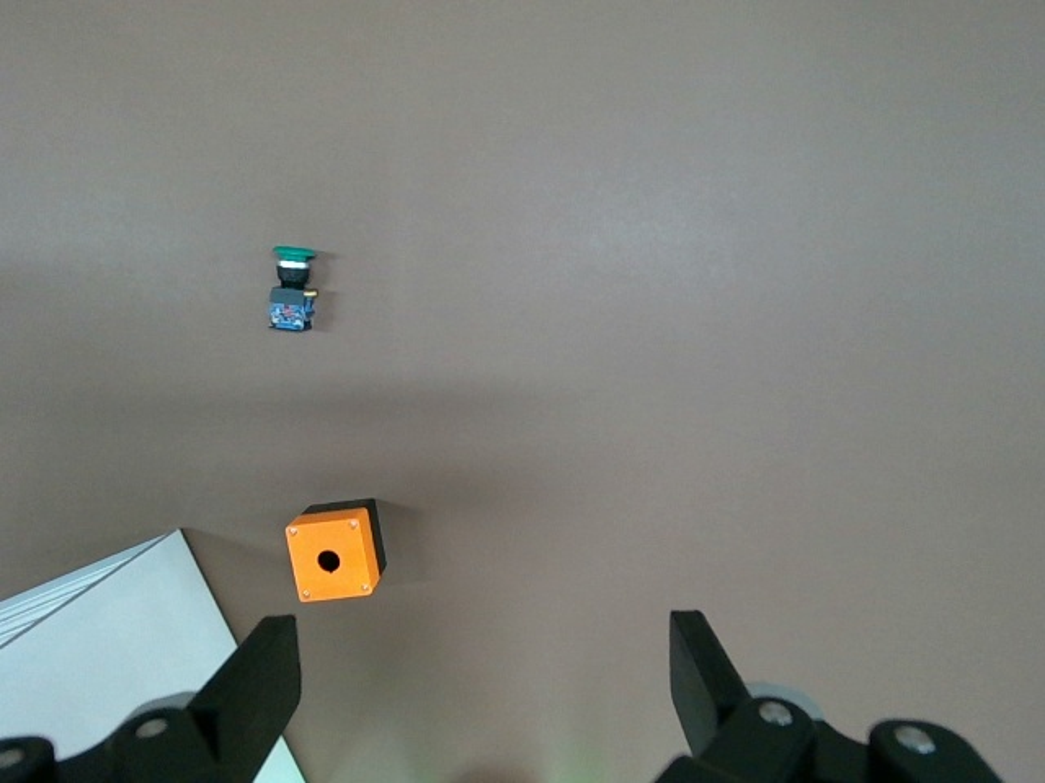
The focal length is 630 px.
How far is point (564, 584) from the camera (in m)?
0.669
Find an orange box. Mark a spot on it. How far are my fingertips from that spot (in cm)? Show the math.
Where the fingertips would meet: pixel (484, 623), depth ≈ 16.4 cm
Orange box: pixel (335, 545), depth ≈ 60.0 cm
Ahead = object depth - fingertip depth = 60.0 - 16.4 = 43.6 cm
Right of the fingertips ≈ -17.1 cm
Down from the fingertips ≈ 8.5 cm
Total distance = √(ahead² + right² + down²) = √(43.6² + (-17.1)² + 8.5²) = 47.6 cm
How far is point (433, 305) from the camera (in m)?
0.625
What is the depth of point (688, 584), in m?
0.666
